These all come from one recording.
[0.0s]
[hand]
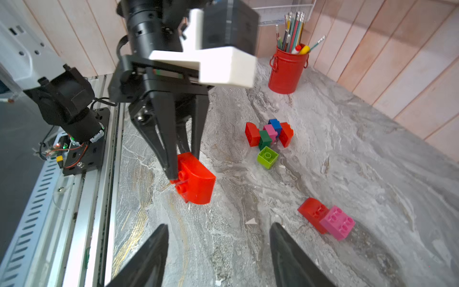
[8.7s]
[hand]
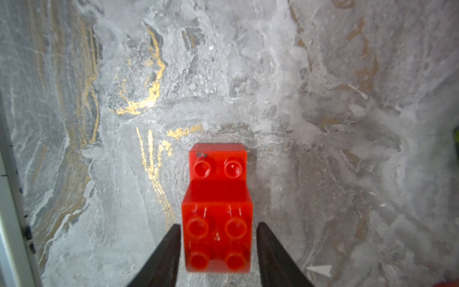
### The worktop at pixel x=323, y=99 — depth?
9.6cm

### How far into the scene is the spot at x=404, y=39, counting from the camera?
8.9cm

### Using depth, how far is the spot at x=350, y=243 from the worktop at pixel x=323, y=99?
9.9cm

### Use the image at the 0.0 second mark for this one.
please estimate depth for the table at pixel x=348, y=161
34.9cm

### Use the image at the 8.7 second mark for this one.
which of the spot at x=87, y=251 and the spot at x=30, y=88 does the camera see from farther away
the spot at x=87, y=251

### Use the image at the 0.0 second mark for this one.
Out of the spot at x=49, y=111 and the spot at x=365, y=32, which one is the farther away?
the spot at x=365, y=32

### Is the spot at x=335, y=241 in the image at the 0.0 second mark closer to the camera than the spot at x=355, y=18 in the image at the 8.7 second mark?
no

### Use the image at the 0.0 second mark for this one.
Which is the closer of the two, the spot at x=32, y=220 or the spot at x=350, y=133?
the spot at x=32, y=220

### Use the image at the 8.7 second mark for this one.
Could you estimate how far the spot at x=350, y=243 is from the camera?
11.5cm

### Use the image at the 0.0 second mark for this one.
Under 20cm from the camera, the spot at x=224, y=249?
no

